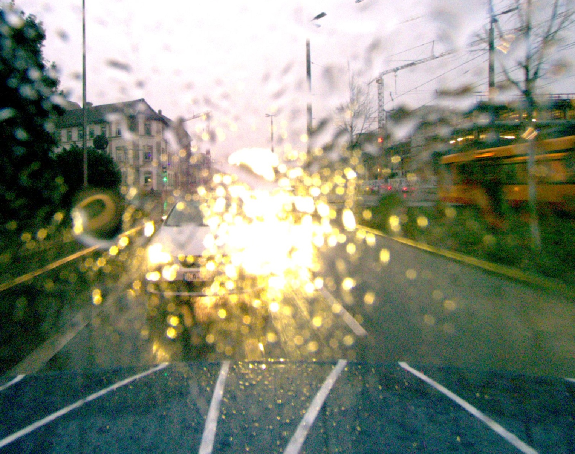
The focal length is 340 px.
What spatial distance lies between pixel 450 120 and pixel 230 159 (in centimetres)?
5666

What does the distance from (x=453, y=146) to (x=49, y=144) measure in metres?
77.0

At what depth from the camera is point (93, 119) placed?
161 ft

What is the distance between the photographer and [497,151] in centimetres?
1751

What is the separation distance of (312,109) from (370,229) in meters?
13.3

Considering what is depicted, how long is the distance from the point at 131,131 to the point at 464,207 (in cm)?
4356

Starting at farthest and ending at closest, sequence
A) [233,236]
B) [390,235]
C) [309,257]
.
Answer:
1. [390,235]
2. [309,257]
3. [233,236]

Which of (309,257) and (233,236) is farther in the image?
(309,257)

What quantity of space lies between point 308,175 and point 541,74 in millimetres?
15757

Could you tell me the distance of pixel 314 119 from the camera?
893 inches

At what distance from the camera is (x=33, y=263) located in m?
7.14

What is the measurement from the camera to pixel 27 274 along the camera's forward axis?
6144 mm

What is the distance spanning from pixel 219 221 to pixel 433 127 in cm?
8694

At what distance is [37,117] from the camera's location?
33.5 feet

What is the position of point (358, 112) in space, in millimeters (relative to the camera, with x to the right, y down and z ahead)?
(3391, -5713, 17306)

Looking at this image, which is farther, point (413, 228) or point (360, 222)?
point (360, 222)

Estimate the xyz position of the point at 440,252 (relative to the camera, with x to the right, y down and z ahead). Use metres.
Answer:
(3.15, 0.49, 8.09)

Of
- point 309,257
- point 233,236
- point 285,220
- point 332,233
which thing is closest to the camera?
point 233,236

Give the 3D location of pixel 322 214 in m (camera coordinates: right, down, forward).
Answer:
(1.61, -0.70, 17.66)

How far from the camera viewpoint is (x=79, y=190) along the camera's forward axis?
13.3 meters

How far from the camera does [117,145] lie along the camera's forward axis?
47.8 metres

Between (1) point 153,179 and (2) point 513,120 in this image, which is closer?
(1) point 153,179

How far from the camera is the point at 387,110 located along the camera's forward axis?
52.1 m
